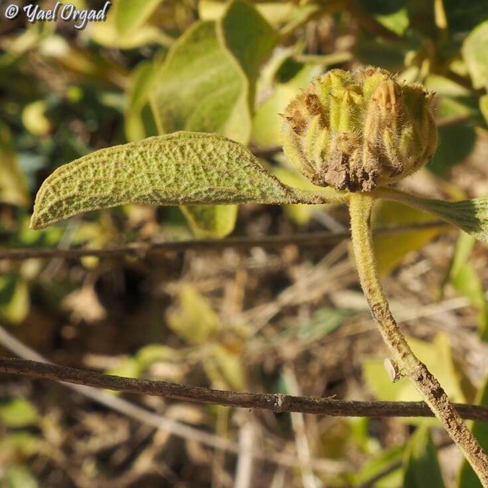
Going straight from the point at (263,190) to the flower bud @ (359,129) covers 1 inch.
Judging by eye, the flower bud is 10 inches from the camera.
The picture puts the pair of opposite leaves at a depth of 10 inches.
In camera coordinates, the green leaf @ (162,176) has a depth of 10 inches.
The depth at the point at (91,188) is 10 inches.
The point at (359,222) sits 10 inches from the camera.
